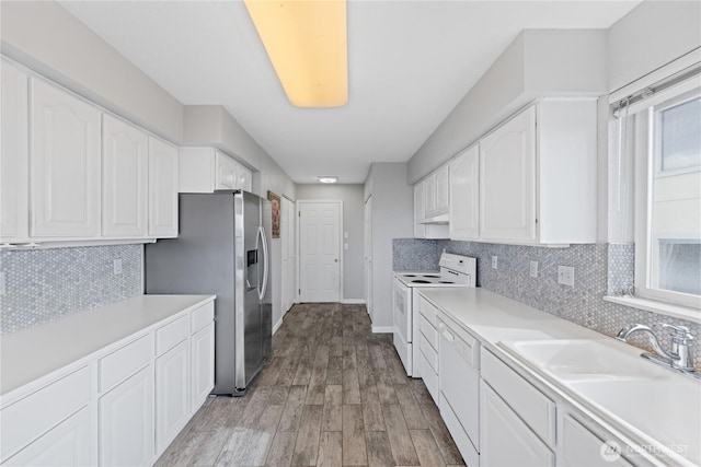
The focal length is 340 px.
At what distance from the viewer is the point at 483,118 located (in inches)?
84.1

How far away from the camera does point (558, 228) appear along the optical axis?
1.71 meters

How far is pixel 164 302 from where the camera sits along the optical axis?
2.51 metres

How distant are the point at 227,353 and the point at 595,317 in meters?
2.55

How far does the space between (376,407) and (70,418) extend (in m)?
1.98

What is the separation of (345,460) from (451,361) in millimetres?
896

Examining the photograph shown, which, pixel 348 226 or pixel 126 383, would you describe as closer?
pixel 126 383

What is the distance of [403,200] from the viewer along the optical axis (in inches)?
185

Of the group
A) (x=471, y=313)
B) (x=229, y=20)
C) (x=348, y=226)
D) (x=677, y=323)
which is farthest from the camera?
(x=348, y=226)

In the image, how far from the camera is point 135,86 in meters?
2.10

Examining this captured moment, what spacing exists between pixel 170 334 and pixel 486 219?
7.13 ft

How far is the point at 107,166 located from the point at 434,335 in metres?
2.47

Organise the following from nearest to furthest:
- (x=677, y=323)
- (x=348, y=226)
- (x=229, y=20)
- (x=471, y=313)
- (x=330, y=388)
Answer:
1. (x=677, y=323)
2. (x=229, y=20)
3. (x=471, y=313)
4. (x=330, y=388)
5. (x=348, y=226)

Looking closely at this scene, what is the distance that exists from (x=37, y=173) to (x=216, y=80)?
116 centimetres

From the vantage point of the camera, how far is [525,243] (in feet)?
6.12

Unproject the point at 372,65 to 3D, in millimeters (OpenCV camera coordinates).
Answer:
(135, -1011, 2037)

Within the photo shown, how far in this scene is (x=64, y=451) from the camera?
1.33 meters

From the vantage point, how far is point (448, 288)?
3.20 m

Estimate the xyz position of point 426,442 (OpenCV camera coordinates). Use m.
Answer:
(0.50, 1.38, 2.24)

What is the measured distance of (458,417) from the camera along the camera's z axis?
209 centimetres

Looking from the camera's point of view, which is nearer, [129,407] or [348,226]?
[129,407]

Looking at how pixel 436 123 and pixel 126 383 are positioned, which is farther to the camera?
pixel 436 123

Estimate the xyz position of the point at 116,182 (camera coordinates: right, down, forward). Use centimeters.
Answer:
(-143, -31, 208)
